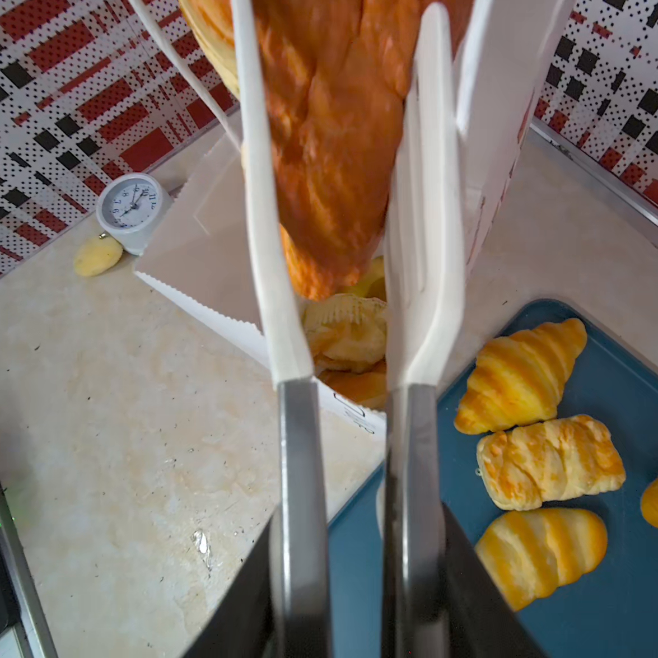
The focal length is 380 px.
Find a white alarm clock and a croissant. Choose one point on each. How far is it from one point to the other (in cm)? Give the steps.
White alarm clock: pixel (133, 201), depth ≈ 45.5 cm
Croissant: pixel (518, 379), depth ≈ 32.8 cm
Difference across the image ≈ 44.7 cm
Depth difference = 45.5 - 32.8 = 12.7 cm
Straight-line distance = √(difference across the image² + depth difference²) = √(44.7² + 12.7²) = 46.5 cm
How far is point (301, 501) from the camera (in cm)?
6.5
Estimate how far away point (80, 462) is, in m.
0.402
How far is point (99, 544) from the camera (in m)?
0.374
